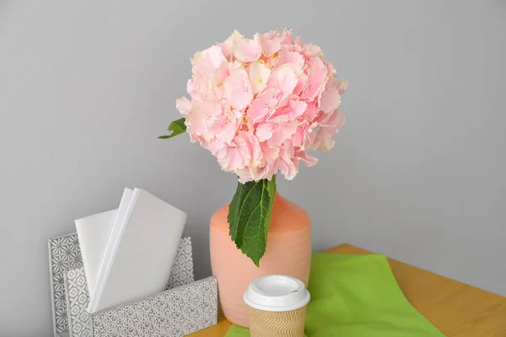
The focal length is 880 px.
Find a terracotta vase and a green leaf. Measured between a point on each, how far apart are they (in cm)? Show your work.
Terracotta vase: at (272, 262), depth ≈ 131.9 cm
Green leaf: at (251, 216), depth ≈ 126.9 cm
Offset across the image ≈ 7.7 cm
Depth offset = 131.9 - 126.9 = 5.0 cm
Distance = √(offset across the image² + depth offset²) = √(7.7² + 5.0²) = 9.2 cm
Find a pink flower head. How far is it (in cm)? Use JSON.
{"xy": [262, 104], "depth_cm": 119.4}
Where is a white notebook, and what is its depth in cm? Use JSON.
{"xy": [138, 252], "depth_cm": 127.0}
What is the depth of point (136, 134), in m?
1.38
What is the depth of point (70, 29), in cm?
128.6
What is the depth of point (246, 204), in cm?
127.8
